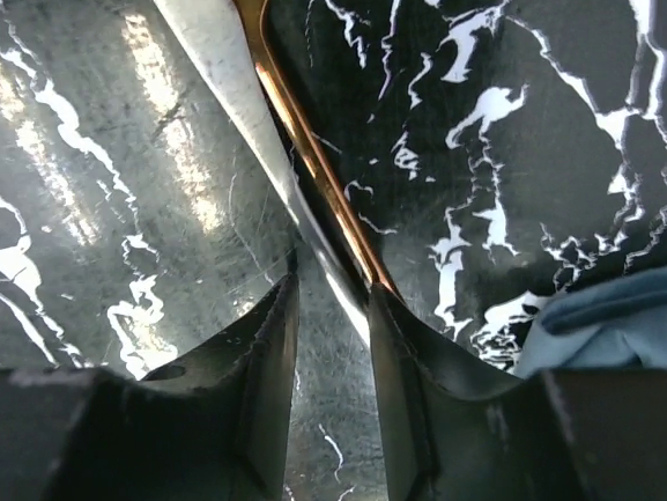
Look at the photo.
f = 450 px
Input: How far off are the gripper fingertips from the grey cloth at 638,319 in inches? Tell me briefly.
Output: Roughly 3.9 inches.
